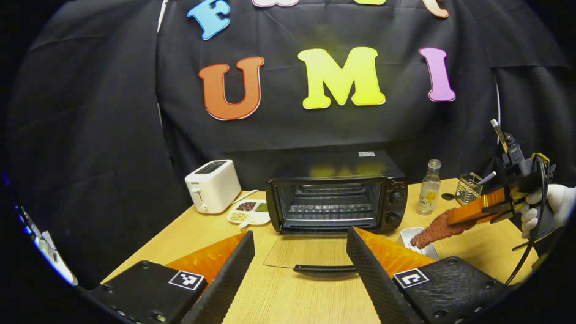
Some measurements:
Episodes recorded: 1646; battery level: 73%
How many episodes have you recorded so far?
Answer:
I have recorded 1646 episodes so far.
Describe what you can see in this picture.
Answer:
A wooden table against a black cloth backdrop with colourful letters holds a white toaster, a black toaster oven, a divided dish and a bottle, while a second gripper on the right holds something reddish-brown over a white container.
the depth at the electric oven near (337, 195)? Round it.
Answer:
roughly 23 inches
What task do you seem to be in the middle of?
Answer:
Handling food near a toaster oven
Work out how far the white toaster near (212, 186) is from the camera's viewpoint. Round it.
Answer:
roughly 23 inches
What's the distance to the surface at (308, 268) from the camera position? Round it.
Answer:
roughly 13 inches
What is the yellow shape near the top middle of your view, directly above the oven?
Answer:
It is a yellow letter M.
